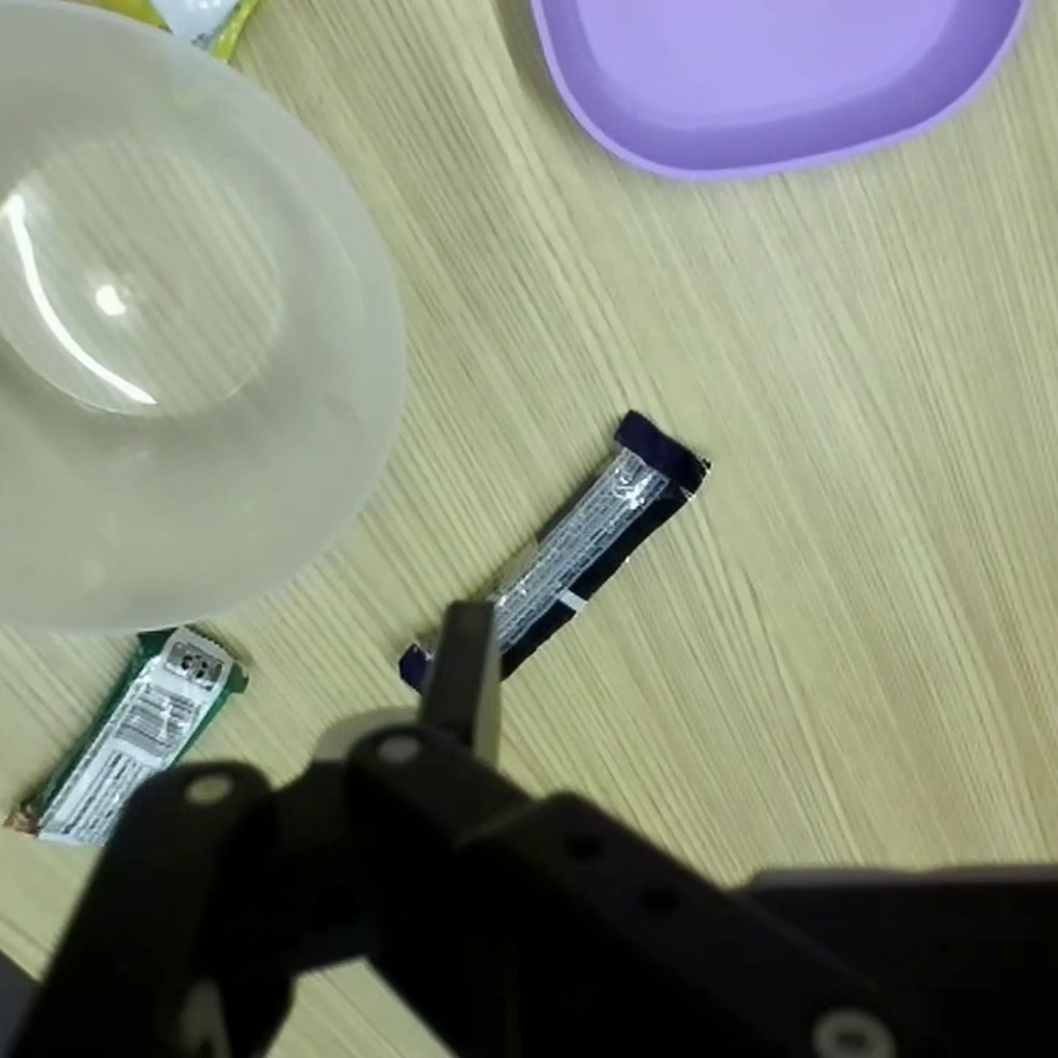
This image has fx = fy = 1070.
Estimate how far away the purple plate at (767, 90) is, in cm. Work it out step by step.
Actual span ≈ 15.7 cm
Edges: (557, 91), (977, 91)
Span in the image = 977 − 557 = 420 px
Distance from the camera = focal length × actual span / span in the image = 1070 × 15.7 / 420 = 40.0 cm
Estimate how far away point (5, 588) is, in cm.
39.3
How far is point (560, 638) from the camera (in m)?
0.51
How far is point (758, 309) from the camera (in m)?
0.45
